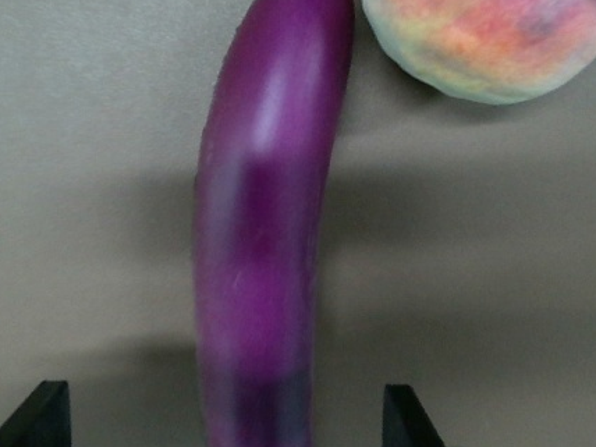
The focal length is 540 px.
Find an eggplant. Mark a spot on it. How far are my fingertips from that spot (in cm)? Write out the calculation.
Where the fingertips would meet: pixel (228, 395), depth ≈ 16.4 cm
Eggplant: pixel (268, 137), depth ≈ 15.2 cm
Ahead = object depth − fingertip depth = 15.2 − 16.4 = -1.2 cm
Right of the fingertips ≈ 1.2 cm
Down from the fingertips ≈ -7.7 cm
Distance = √(ahead² + right² + down²) = √((-1.2)² + 1.2² + (-7.7)²) = 7.9 cm
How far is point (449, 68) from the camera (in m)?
0.138
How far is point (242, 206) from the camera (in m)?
0.154
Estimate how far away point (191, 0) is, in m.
0.181
